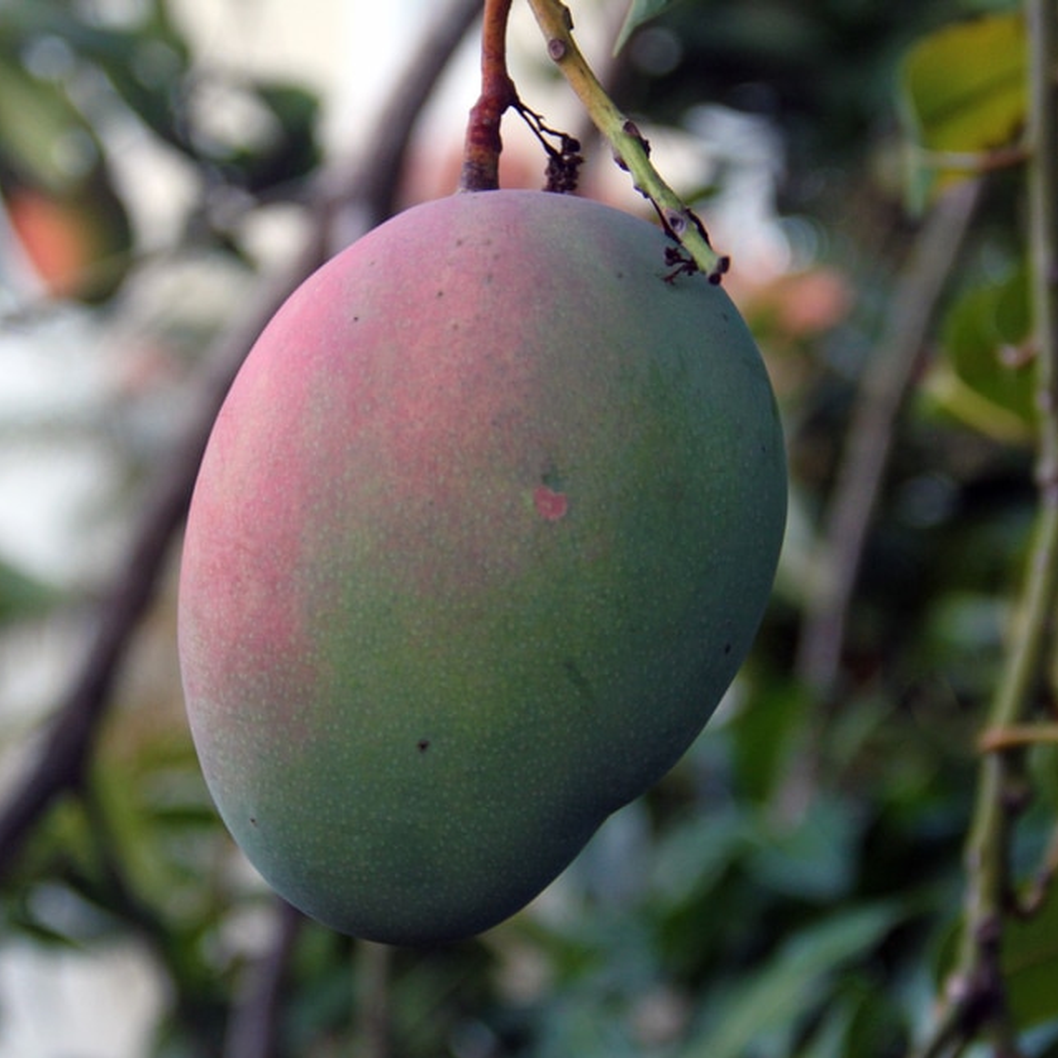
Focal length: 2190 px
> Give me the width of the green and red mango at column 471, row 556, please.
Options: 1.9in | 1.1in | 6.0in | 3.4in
3.4in
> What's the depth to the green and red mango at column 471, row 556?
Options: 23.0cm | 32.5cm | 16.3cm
32.5cm
